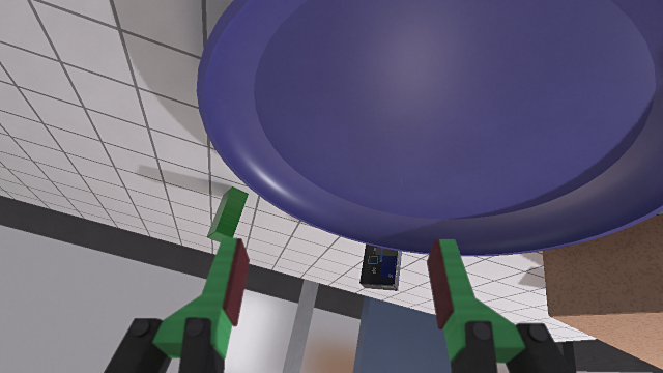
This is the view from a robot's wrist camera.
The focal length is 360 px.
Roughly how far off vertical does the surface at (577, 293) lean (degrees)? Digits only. 0
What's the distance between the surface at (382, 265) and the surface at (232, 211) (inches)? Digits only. 6
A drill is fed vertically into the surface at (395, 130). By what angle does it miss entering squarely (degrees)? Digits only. 0
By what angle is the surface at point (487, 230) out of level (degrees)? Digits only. 38
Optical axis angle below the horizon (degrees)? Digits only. 29
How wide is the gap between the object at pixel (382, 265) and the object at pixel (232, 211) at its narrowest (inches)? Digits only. 5
